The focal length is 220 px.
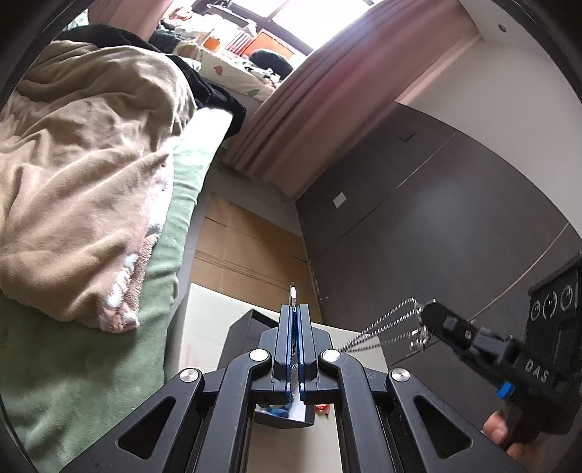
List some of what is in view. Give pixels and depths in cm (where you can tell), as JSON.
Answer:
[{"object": "dark box", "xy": [243, 327], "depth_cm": 23.4}, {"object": "chain necklace", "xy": [384, 326]}]

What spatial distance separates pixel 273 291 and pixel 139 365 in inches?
34.72

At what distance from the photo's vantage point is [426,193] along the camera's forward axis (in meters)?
0.896

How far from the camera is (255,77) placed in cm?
112.4

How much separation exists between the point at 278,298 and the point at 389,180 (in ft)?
2.825

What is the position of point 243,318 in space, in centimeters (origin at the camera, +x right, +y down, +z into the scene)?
(-5.7, 7.6, 24.7)

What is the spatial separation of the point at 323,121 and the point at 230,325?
1.447m

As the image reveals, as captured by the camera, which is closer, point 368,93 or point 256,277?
point 256,277

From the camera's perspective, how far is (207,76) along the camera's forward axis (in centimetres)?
102.4

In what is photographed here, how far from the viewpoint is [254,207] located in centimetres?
139.5

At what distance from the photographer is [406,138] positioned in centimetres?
108.9

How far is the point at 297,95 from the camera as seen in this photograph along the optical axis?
3.705 feet

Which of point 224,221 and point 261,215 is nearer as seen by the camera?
point 224,221

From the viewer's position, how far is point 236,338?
0.234 m

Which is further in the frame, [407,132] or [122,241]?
[407,132]

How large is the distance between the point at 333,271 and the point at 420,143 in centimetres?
89.5

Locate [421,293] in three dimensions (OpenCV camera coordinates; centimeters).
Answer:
(50.7, 16.0, 76.7)

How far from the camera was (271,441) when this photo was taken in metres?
0.199
